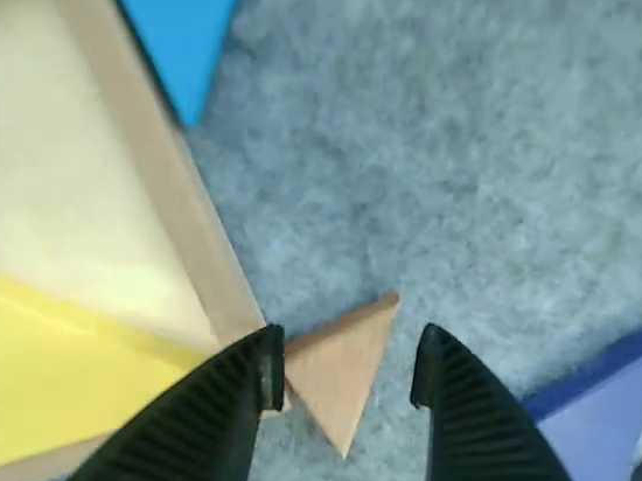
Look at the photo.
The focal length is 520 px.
Input: The light blue triangle @ (181, 21) and the dark blue triangle @ (595, 410): which of them is farther from the lens? Tell me briefly.
Output: The dark blue triangle lies farther out.
